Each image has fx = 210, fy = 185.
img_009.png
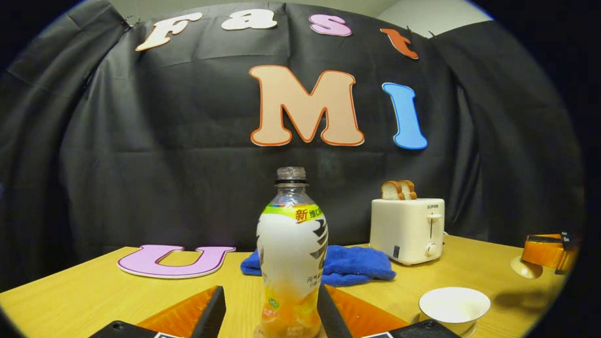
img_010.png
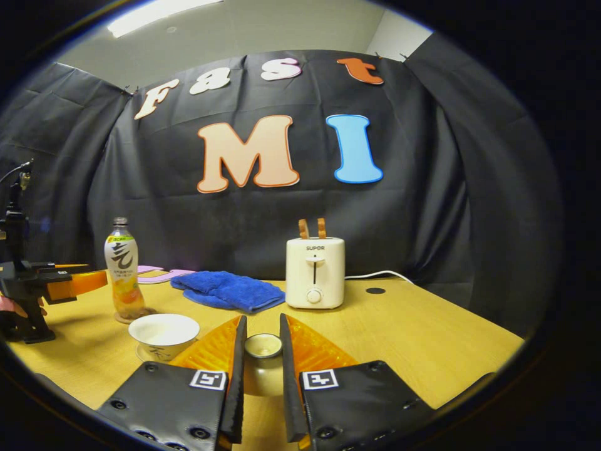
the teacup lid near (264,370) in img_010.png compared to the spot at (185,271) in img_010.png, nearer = The teacup lid near (264,370) in img_010.png
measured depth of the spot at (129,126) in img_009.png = 518 mm
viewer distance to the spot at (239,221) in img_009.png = 576 mm
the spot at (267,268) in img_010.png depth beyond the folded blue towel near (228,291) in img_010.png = 268 mm
